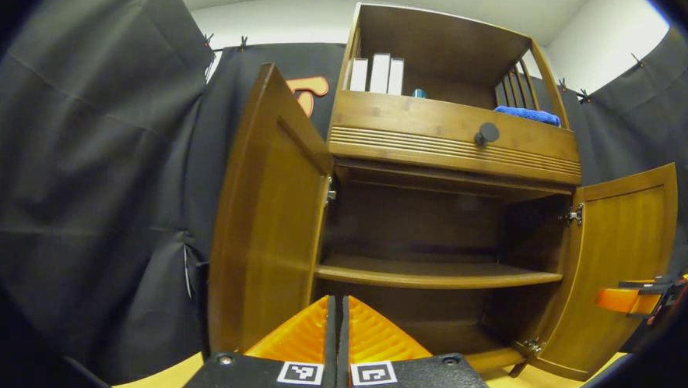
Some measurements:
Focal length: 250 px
- distance between the blue cloth at (528,115) and the spot at pixel (401,70): 331 millimeters
- the spot at pixel (232,15) / the shoe cabinet at (439,202) distance: 2160 millimeters
- the round dark knob at (486,134) ↔ the spot at pixel (147,206) distance: 1013 millimeters
- deeper of the shoe cabinet at (439,202) and the blue cloth at (528,115): the shoe cabinet
- the round dark knob at (486,134) camera distance: 375 millimeters
- line length the spot at pixel (226,236) to the spot at pixel (236,187): 34 millimeters
- the spot at pixel (358,197) depth beyond the spot at pixel (236,187): 590 millimeters
